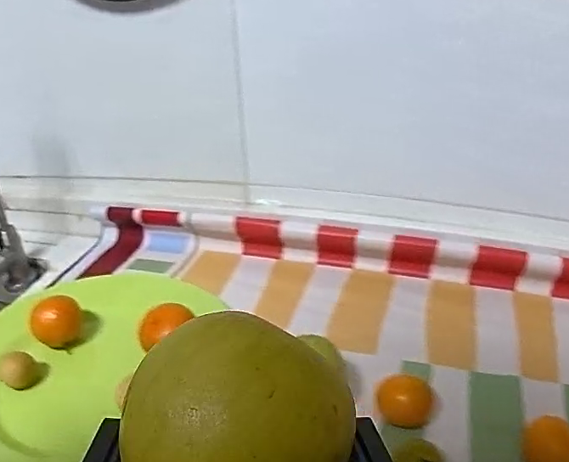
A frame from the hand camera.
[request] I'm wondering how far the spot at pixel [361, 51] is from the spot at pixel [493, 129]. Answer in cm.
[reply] 12.0 centimetres
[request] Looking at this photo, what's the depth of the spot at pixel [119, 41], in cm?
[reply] 44.1 centimetres
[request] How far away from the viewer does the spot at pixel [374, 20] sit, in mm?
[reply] 379 millimetres
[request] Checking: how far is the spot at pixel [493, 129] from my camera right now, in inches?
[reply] 15.3 inches
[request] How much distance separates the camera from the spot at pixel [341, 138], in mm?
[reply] 431 millimetres
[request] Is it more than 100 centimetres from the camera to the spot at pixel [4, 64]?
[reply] nope
